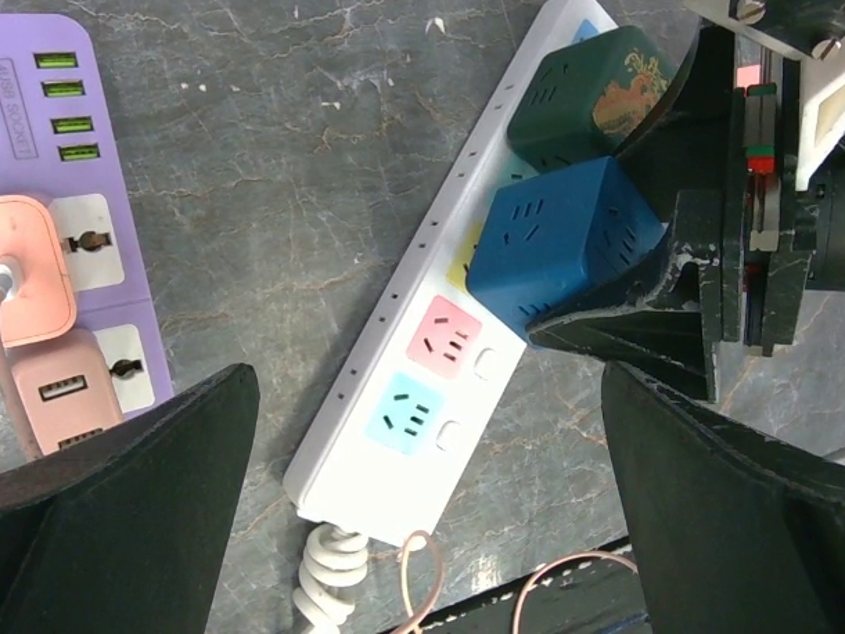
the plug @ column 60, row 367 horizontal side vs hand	Left
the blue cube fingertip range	109mm
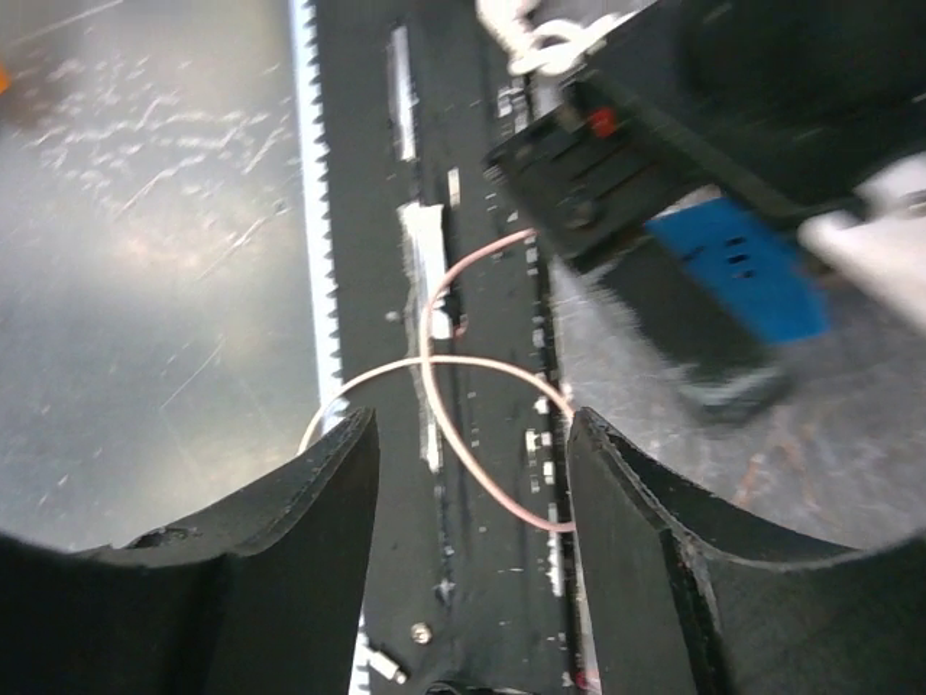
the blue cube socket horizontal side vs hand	Right
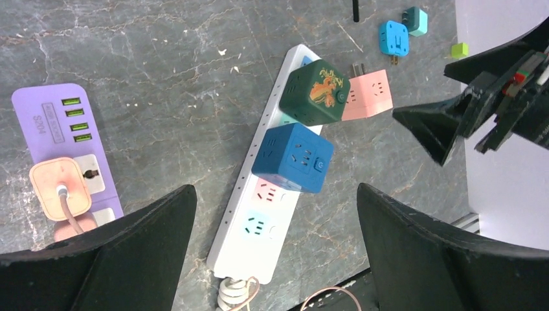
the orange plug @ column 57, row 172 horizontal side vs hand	Left
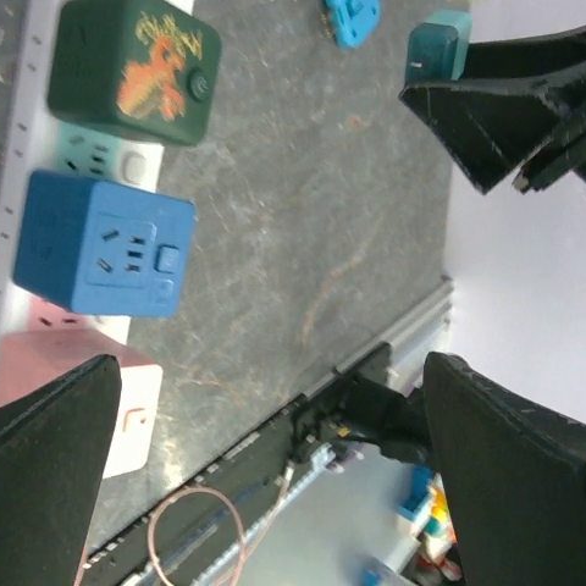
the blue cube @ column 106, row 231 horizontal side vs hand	Left
